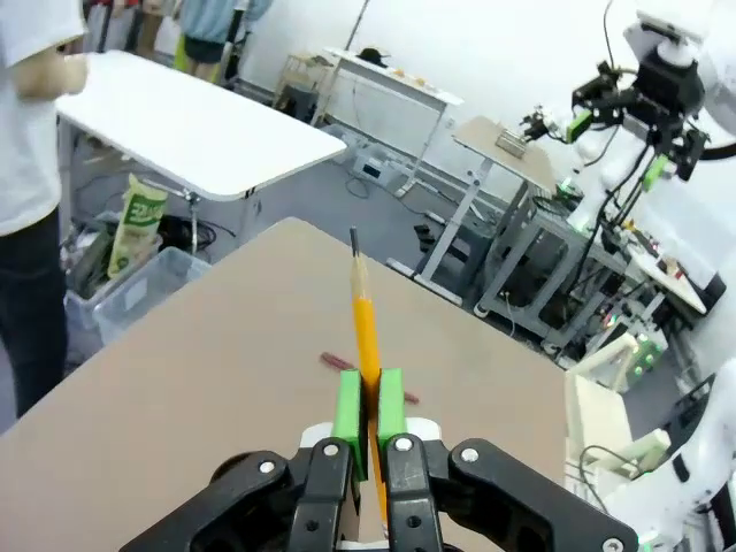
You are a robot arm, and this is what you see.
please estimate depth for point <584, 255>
about 2022 millimetres
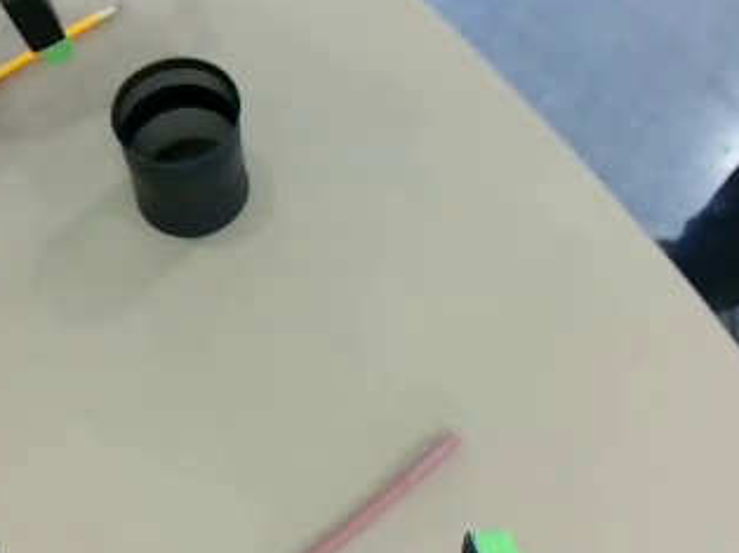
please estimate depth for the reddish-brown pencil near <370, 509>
about 513 millimetres
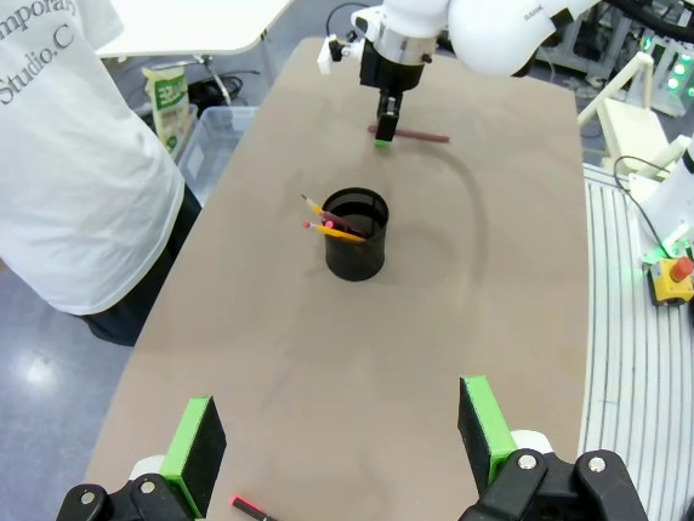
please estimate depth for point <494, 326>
about 560 millimetres
